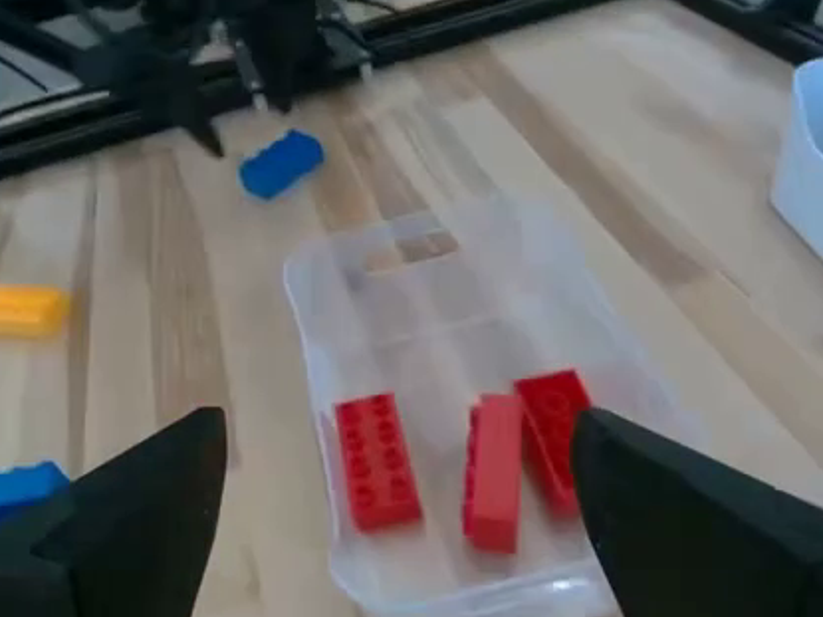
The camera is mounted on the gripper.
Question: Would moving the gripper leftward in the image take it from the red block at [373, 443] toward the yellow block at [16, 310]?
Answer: yes

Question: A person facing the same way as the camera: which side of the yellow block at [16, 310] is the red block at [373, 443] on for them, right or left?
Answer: right

